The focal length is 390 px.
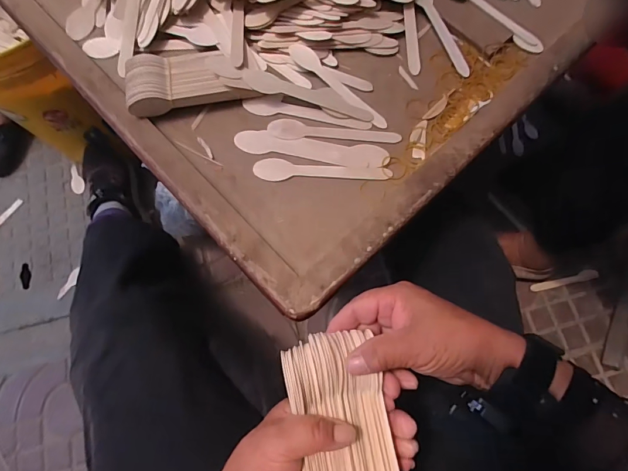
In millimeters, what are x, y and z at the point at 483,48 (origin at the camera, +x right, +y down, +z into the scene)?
(216, -238, 497)

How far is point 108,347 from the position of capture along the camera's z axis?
43.2cm

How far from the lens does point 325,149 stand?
0.454m

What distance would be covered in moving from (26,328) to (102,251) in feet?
1.240

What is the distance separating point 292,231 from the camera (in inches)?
16.67

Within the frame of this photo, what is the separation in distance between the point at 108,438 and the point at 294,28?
0.510 m

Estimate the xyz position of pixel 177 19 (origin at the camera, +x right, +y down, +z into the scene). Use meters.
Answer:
(-0.175, -0.276, 0.498)

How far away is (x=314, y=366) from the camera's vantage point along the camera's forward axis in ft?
0.967

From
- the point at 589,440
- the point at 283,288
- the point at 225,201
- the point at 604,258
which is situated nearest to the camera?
the point at 589,440

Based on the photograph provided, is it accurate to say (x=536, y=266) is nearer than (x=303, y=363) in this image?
No

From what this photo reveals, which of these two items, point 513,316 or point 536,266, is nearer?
point 513,316

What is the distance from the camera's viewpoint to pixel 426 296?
0.294 m

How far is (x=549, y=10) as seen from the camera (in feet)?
1.727

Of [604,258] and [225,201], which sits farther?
[604,258]

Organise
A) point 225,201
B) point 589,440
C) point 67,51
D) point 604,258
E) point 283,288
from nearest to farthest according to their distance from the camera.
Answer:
point 589,440 < point 283,288 < point 225,201 < point 67,51 < point 604,258

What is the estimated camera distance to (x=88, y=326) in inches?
18.31

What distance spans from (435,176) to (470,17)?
0.242 metres

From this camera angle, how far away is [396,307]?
30.0 cm

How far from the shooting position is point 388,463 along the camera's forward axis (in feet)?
0.963

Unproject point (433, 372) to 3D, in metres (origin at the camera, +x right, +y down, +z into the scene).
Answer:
(0.085, 0.098, 0.278)

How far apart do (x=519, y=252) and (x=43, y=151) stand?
1.105 meters

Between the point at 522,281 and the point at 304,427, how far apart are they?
2.481 ft

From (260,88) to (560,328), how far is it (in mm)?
796
